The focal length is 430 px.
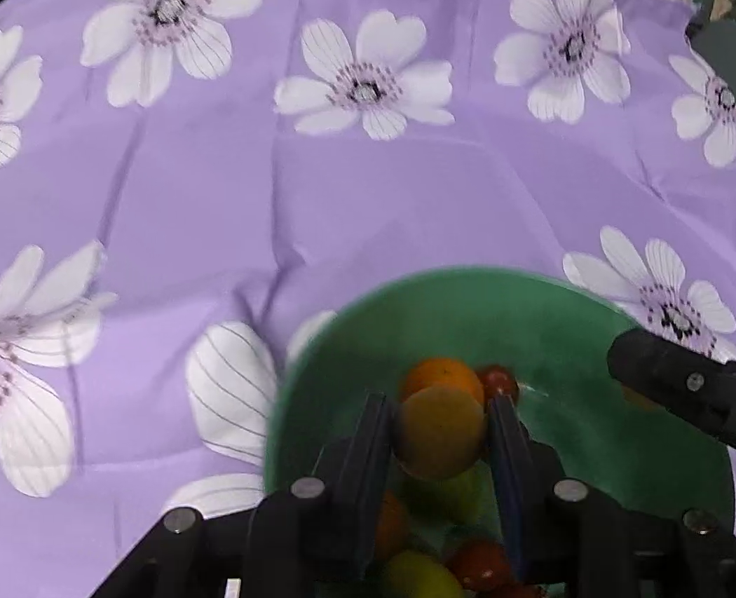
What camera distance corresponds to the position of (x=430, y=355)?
224mm

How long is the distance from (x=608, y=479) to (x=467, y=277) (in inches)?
5.41

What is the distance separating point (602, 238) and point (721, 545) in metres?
0.376

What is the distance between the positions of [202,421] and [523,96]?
1.856ft

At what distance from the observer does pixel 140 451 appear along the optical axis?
7.80 inches

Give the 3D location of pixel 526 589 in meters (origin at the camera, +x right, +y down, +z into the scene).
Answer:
(0.062, 0.127, 0.146)

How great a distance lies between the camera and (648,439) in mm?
181

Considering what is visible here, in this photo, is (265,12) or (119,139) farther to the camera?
(265,12)

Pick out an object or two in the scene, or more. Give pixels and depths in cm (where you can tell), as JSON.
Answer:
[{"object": "green bowl", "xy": [615, 325]}, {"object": "purple cloth", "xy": [232, 207], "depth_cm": 32.4}, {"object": "round brown-yellow fruit", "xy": [441, 432], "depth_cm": 10.6}]

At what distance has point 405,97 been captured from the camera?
0.517 meters

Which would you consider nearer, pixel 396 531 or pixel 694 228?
pixel 396 531

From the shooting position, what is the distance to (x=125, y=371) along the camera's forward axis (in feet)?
0.722

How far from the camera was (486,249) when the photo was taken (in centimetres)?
32.8

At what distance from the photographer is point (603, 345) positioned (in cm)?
20.2

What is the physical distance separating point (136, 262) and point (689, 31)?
35.85 inches

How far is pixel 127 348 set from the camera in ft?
0.730

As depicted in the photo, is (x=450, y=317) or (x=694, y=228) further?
(x=694, y=228)

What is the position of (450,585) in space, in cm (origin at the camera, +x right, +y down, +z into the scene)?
(2.8, 11.6, 14.4)
